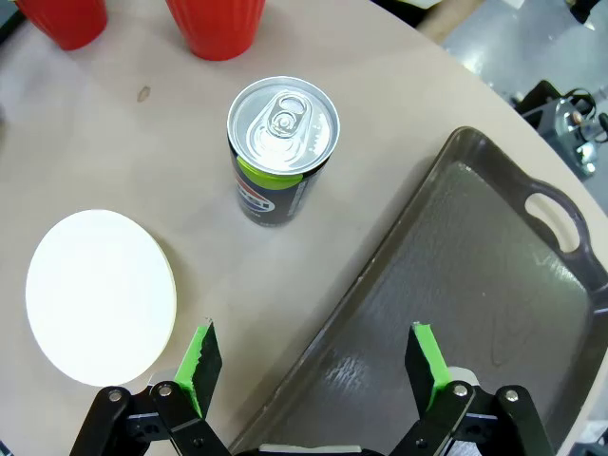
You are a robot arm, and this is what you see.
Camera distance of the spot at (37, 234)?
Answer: 8.9 in.
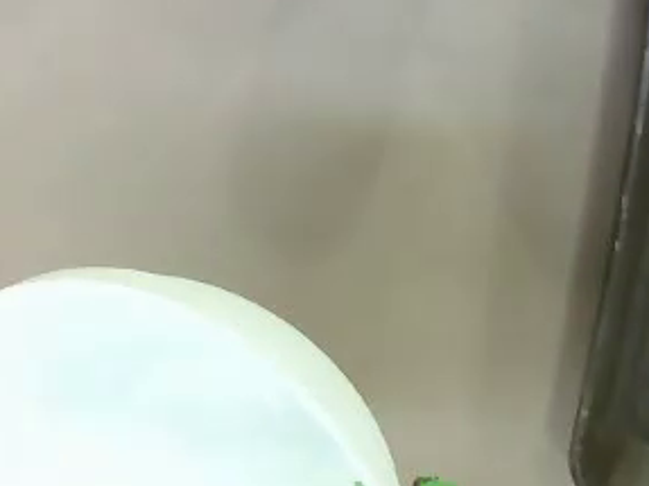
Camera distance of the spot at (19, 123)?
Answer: 12.6 in.
